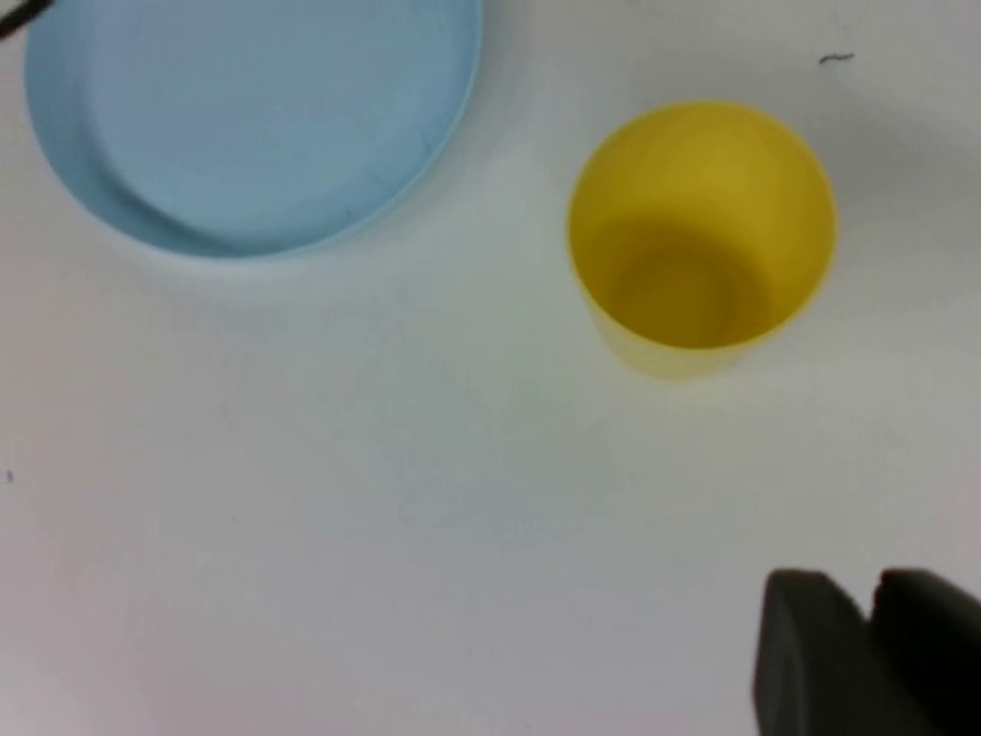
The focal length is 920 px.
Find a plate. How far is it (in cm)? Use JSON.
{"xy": [253, 124], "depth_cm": 40.1}
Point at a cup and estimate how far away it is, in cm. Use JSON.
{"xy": [704, 230], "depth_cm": 34.7}
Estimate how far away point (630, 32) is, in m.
0.391
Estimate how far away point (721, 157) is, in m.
0.306
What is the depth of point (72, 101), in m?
0.404
